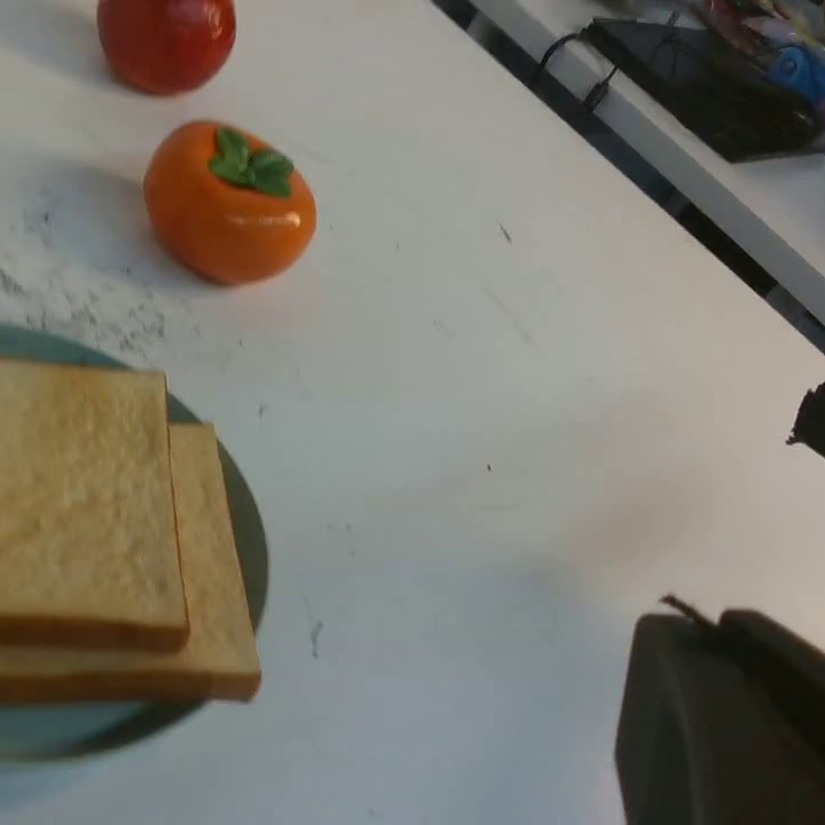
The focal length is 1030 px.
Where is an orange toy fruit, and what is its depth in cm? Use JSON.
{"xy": [228, 196], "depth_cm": 48.4}
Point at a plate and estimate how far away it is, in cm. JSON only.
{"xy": [24, 735], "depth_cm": 30.2}
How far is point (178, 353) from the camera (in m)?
0.459
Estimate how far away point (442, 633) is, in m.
0.419
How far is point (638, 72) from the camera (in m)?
1.038
